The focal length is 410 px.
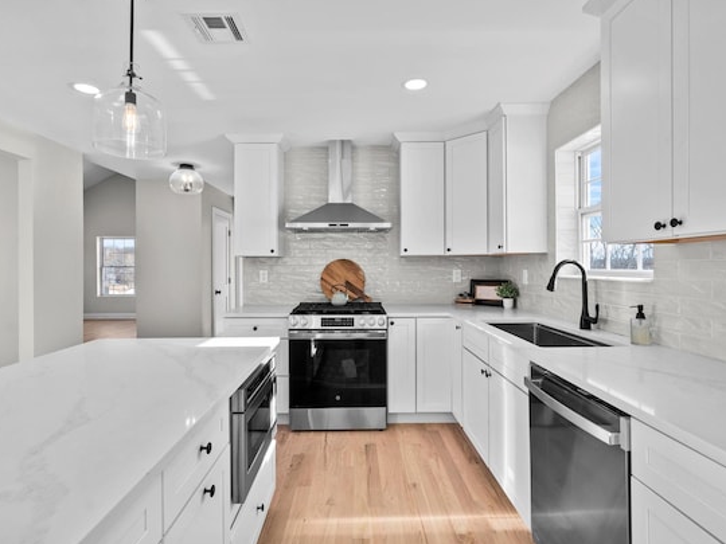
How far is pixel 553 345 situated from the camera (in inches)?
98.5

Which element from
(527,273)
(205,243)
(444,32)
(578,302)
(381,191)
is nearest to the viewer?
(444,32)

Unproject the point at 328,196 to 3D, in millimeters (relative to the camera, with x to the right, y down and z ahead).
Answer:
(-319, -698, 3746)

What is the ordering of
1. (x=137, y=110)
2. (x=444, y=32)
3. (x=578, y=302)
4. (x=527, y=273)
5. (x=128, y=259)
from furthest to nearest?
(x=128, y=259) > (x=527, y=273) > (x=578, y=302) > (x=444, y=32) > (x=137, y=110)

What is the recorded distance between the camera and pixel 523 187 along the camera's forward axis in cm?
304

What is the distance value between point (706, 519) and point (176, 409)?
1.26 m

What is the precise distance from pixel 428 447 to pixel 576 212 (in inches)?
76.3

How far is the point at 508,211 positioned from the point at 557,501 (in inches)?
79.4

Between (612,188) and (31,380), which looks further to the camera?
(612,188)

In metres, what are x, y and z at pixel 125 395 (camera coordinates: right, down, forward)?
(-0.68, 0.35, 1.16)

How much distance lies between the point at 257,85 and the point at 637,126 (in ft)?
6.96

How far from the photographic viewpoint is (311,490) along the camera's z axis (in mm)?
2351

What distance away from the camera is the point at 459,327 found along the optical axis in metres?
3.15

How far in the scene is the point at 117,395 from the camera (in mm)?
1154

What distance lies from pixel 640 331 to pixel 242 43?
2.42m

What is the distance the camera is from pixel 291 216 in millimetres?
3952

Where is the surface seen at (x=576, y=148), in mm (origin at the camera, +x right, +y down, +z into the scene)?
(1442, -840, 2770)

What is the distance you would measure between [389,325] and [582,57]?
2156 millimetres

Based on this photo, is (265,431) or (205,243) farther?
(205,243)

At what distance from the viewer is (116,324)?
8552mm

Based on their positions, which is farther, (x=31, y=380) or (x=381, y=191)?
(x=381, y=191)

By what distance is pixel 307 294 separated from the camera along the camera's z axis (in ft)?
12.9

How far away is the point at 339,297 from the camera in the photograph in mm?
3463
